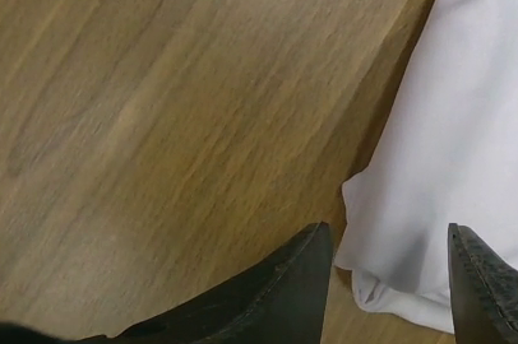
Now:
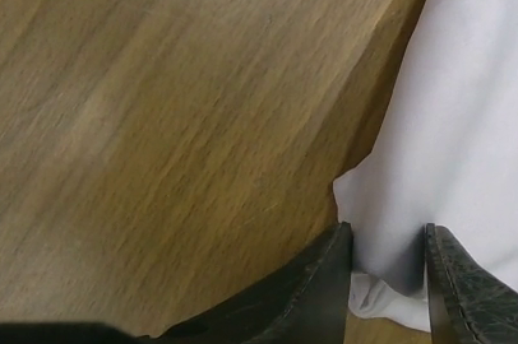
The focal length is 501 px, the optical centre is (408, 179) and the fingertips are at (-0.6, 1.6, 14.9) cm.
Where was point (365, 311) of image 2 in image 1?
[370, 305]
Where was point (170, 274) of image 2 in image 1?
[193, 267]
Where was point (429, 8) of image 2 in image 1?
[431, 23]
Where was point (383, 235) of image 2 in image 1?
[384, 235]
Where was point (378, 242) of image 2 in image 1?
[379, 241]
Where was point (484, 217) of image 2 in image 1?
[484, 219]
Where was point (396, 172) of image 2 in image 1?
[396, 176]
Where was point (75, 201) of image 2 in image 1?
[111, 200]
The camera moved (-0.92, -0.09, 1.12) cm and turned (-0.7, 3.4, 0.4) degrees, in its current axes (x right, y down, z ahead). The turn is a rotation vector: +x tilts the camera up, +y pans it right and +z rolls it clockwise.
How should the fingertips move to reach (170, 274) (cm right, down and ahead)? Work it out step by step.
Match in image 1: (193, 267)
Lens distortion: small
Without the rotation = (193, 267) rotated by (0.7, -3.4, -0.4) degrees = (158, 265)
Disparity in x = 158 - 170 = -12 px
Pixels from centre = 158 - 408 = -250 px
Depth = (focal length * move right - pixels from centre * move ahead) / disparity = (501 * (-0.92) - (-250) * 1.12) / (-12) = (-460.92 - (-280)) / (-12) = -180.92 / (-12) = 15.1 cm
Right of the camera = (x - centre x) * depth / focal length = (170 - 408) * 15.1 / 501 = -7.2 cm
Down from the camera = (y - centre y) * depth / focal length = (274 - 179) * 15.1 / 501 = 2.9 cm
Offset = (right, down, depth) - fingertips = (-7.2, 2.9, 15.1) - (-0.6, 1.6, 14.9) = (-6.6, 1.3, 0.2) cm
Would the fingertips close on that exact spot? no
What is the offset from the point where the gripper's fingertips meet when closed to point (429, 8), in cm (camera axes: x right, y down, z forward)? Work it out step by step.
Match in image 1: (431, 23)
Lens distortion: small
Without the rotation = (431, 23) rotated by (0.7, -3.4, -0.4) degrees = (400, 16)
Disparity in x = 400 - 429 = -29 px
Pixels from centre = 400 - 408 = -8 px
Depth = (focal length * move right - pixels from centre * move ahead) / disparity = (501 * (-0.92) - (-8) * 1.12) / (-29) = (-460.92 - (-8.96)) / (-29) = -451.96 / (-29) = 15.6 cm
Right of the camera = (x - centre x) * depth / focal length = (429 - 408) * 15.6 / 501 = 0.7 cm
Down from the camera = (y - centre y) * depth / focal length = (8 - 179) * 15.6 / 501 = -5.3 cm
Offset = (right, down, depth) - fingertips = (0.7, -5.3, 15.6) - (-0.6, 1.6, 14.9) = (1.3, -6.9, 0.7) cm
Would the fingertips close on that exact spot? no
